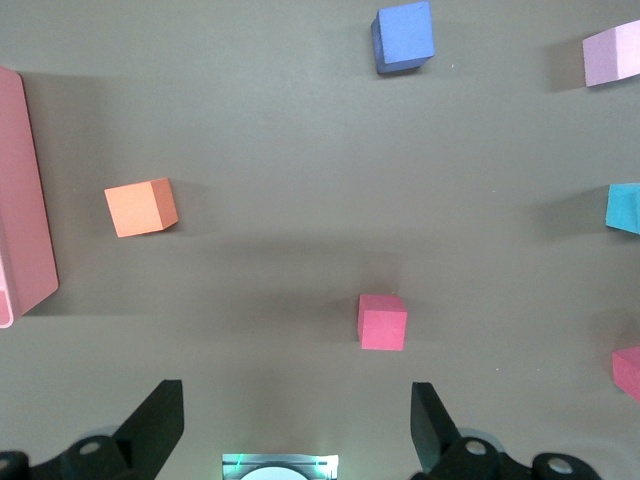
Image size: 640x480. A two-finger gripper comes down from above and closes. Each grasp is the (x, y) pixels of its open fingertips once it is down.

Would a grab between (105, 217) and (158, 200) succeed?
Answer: No

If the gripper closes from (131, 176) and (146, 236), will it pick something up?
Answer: Yes

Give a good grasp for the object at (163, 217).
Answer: [[116, 184], [170, 230]]

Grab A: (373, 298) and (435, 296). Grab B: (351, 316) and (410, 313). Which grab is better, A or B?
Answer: B

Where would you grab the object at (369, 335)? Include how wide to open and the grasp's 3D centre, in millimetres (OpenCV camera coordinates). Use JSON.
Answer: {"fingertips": [[352, 326], [408, 323]], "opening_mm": 82, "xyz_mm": [83, 117, 565]}

